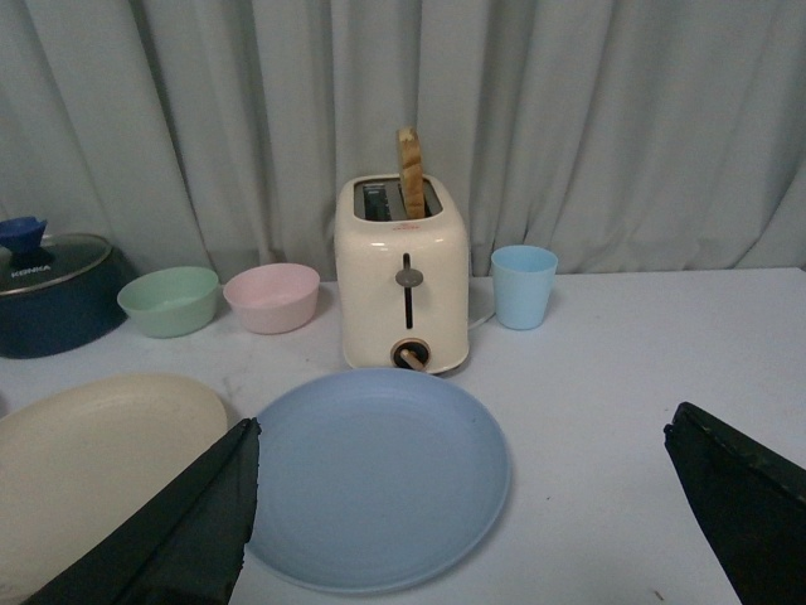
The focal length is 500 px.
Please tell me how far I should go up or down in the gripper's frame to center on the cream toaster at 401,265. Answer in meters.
down 0.122 meters
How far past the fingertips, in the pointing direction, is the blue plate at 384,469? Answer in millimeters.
223 millimeters
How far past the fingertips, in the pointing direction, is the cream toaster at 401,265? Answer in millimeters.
333 millimeters
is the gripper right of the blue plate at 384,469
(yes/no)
yes
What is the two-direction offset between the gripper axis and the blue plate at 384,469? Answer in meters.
left 0.025 meters, down 0.260 meters
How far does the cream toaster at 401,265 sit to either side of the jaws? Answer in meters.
left 0.011 meters
